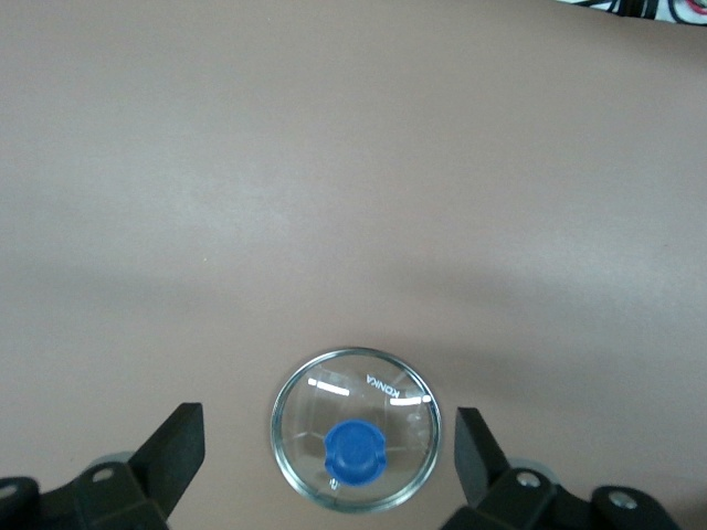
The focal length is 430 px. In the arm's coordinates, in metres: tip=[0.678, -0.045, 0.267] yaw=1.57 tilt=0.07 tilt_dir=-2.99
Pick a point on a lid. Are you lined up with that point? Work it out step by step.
Lid: pixel (398, 442)
Where the gripper would land: (350, 326)
Gap right in the picture ≈ 0.046 m
Gap up in the picture ≈ -0.120 m
Picture right, in the arm's axes = (cos(yaw), sin(yaw)) = (cos(1.57), sin(1.57)) = (0.001, 1.000)
Picture up, in the arm's axes = (-sin(yaw), cos(yaw)) = (-1.000, 0.001)
Move = gap right × picture right + gap up × picture up = 0.046 × (0.001, 1.000) + (-0.120) × (-1.000, 0.001) = (0.120, 0.046) m
Target = tip + move = (0.678, -0.045) + (0.120, 0.046) = (0.798, 0.001) m
Length of the move = √(0.120² + 0.046²) = 0.129 m
Lined up (within 0.02 m)? 0.129 ≥ 0.02, so no
